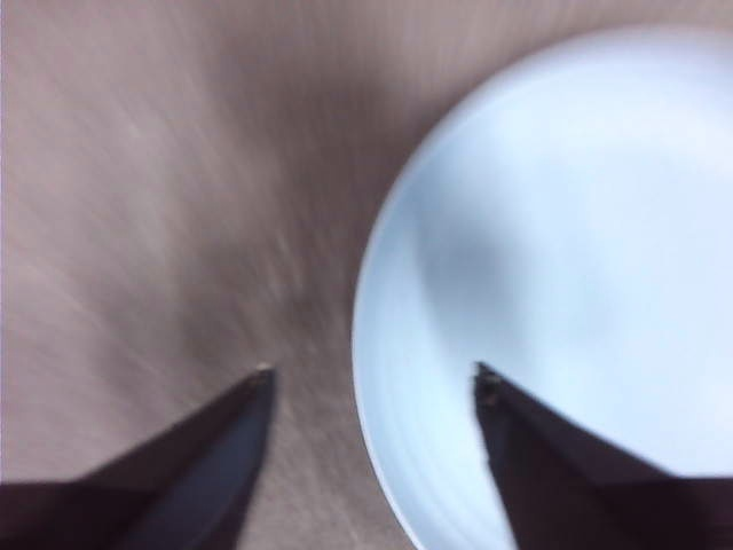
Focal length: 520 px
**So how far away from us is the plate near column 573, row 288 in this picture in cm? Digits only.**
20.2

**The plate near column 573, row 288, relative to the gripper: left side or right side?**
right

